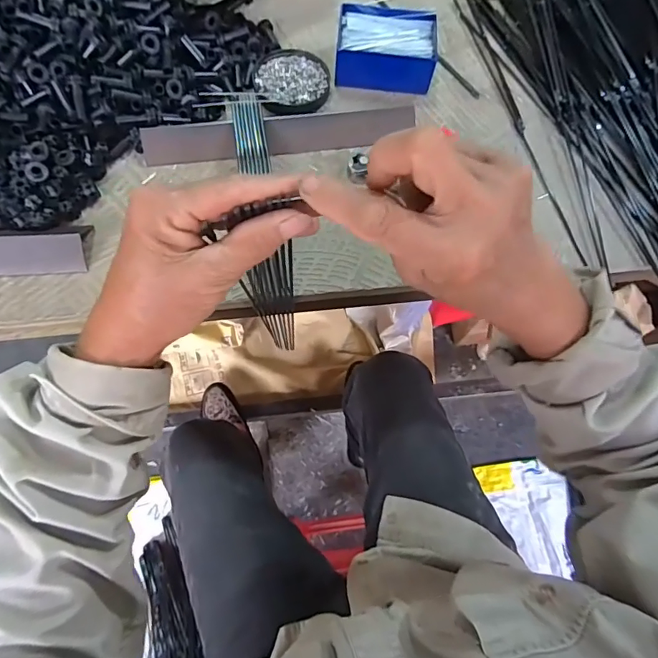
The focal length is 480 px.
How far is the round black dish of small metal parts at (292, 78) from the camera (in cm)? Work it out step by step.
Edges: (253, 82), (330, 82)
Physical size: about 8.6 cm
Size in pixels = 330 - 253 = 77 px
Depth = focal length * physical size / size in pixels = 480 * 8.6 / 77 = 53.6 cm
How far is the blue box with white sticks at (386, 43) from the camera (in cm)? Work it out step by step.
Edges: (336, 50), (437, 50)
Physical size: about 11.5 cm
Size in pixels = 437 - 336 = 101 px
Depth = focal length * physical size / size in pixels = 480 * 11.5 / 101 = 54.7 cm
